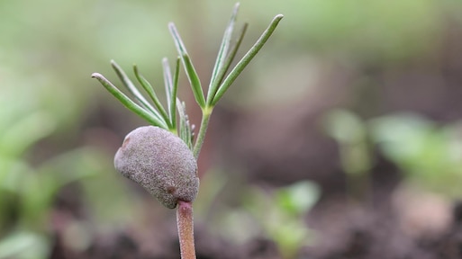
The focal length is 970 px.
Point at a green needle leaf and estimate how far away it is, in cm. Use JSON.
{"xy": [247, 58], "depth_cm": 10.2}
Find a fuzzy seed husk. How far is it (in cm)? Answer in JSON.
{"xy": [159, 165], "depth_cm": 10.2}
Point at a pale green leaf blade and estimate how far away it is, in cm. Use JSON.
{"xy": [132, 88], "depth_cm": 10.9}
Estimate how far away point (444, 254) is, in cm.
16.2
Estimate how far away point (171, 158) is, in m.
0.102
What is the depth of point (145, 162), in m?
0.103
